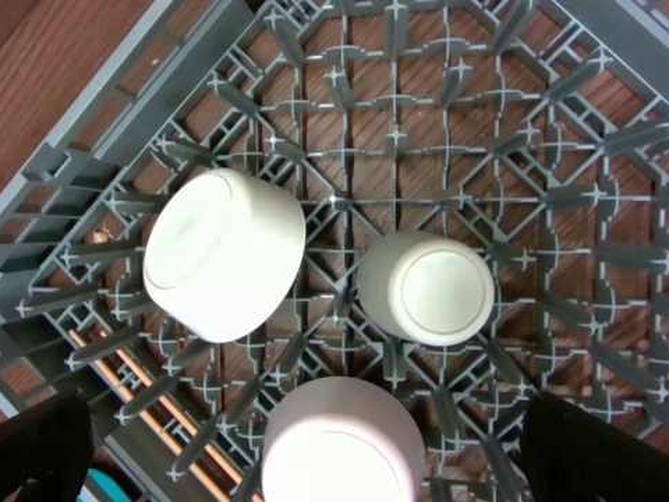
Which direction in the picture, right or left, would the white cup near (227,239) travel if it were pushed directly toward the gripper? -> right
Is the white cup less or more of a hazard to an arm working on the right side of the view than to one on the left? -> less
